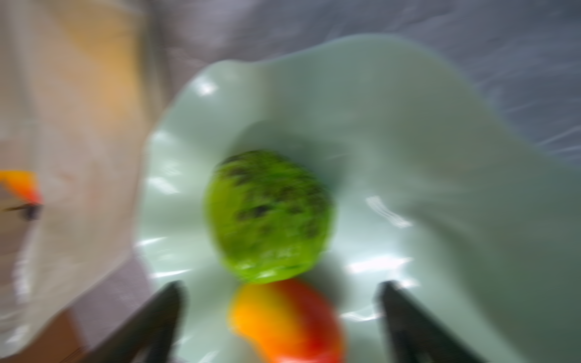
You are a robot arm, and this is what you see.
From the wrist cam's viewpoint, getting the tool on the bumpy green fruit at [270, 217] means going up.
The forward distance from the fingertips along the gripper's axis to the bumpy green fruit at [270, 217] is one centimetre.
